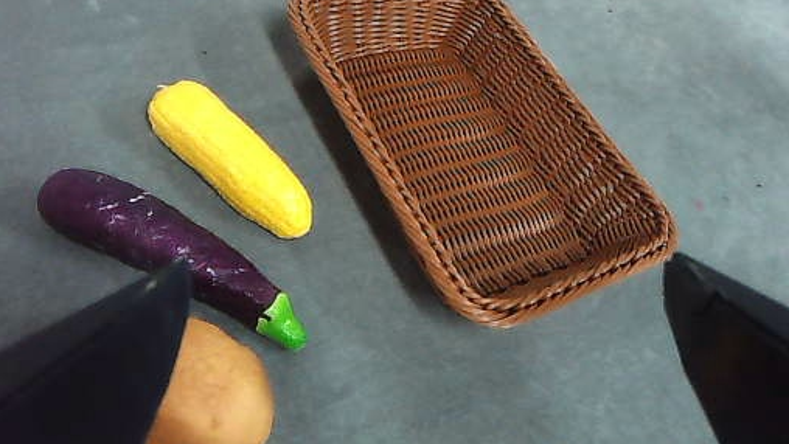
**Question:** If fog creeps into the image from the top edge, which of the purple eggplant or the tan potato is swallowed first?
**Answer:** The purple eggplant

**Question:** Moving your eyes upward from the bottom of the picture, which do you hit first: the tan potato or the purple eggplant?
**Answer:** The tan potato

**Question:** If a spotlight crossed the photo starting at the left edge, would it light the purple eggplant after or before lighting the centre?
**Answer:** Before

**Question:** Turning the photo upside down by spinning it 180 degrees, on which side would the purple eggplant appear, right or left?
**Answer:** Right

